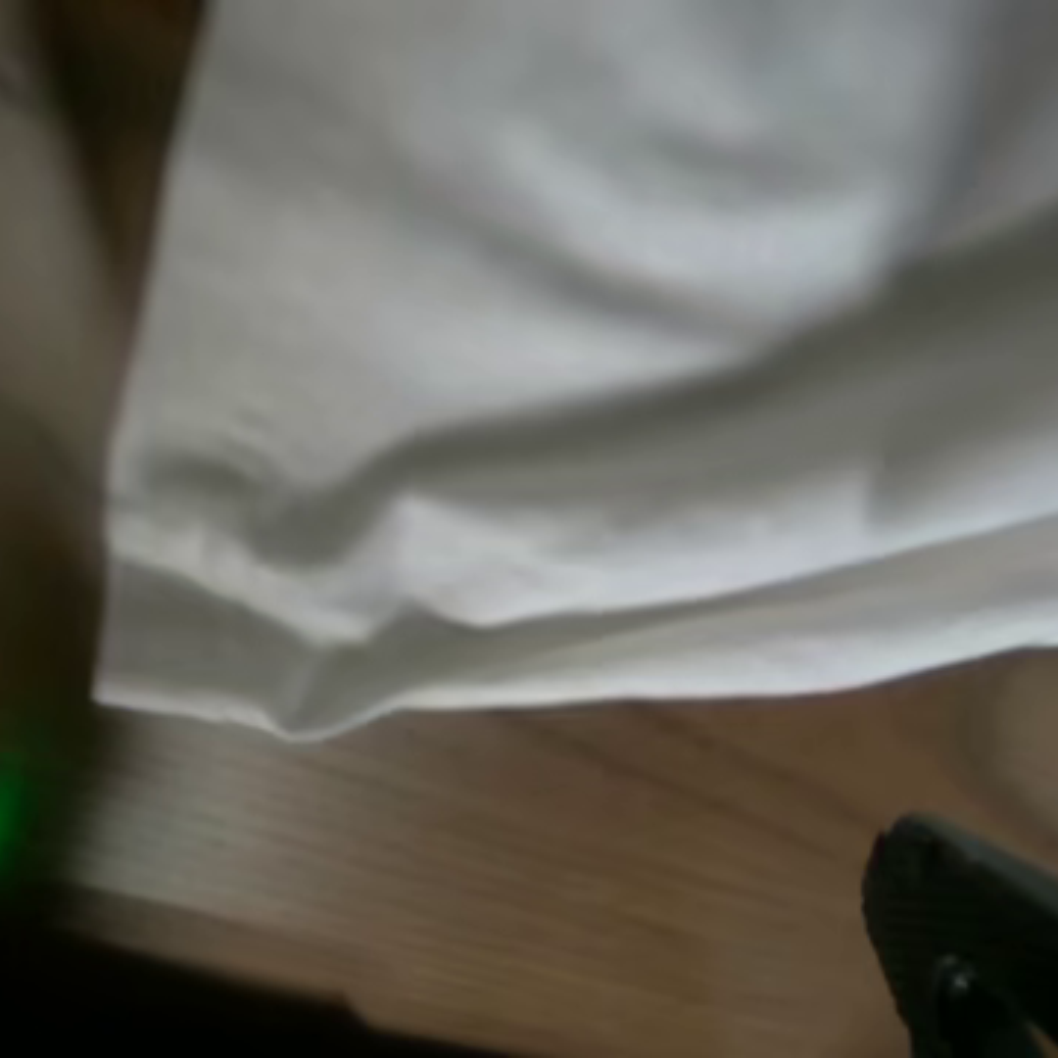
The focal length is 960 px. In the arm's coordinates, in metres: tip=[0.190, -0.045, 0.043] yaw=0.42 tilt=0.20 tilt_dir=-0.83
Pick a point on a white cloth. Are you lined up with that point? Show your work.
White cloth: at (750, 342)
Going straight down, the gripper lands at: (392, 523)
Offset right in the image ≈ 0.045 m
Offset up in the image ≈ 0.030 m
Image right, in the arm's axes = (cos(yaw), sin(yaw)) = (cos(0.42), sin(0.42)) = (0.913, 0.408)
Image up, in the arm's axes = (-sin(yaw), cos(yaw)) = (-0.408, 0.913)
Move = offset right × image right + offset up × image up = 0.045 × (0.913, 0.408) + 0.030 × (-0.408, 0.913) = (0.029, 0.046) m
New position = tip + move = (0.190, -0.045) + (0.029, 0.046) = (0.219, 0.001) m
Distance to move = √(0.029² + 0.046²) = 0.054 m
Lined up (within 0.02 m)? 0.054 ≥ 0.02, so no
